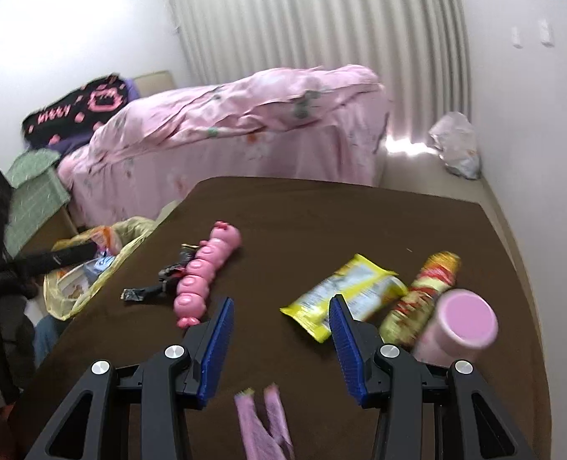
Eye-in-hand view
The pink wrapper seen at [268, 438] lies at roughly 0.132 metres from the camera.
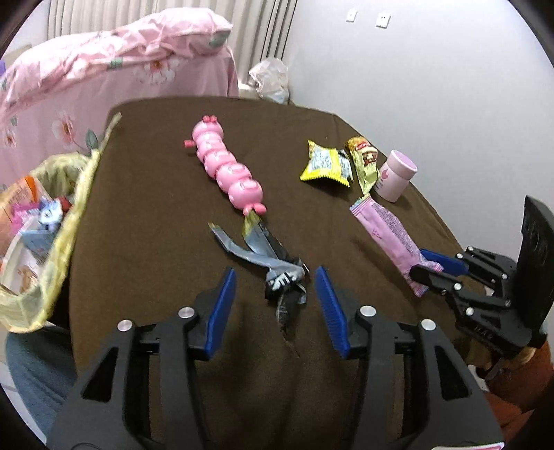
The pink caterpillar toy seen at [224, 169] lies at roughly 0.193 metres from the camera.
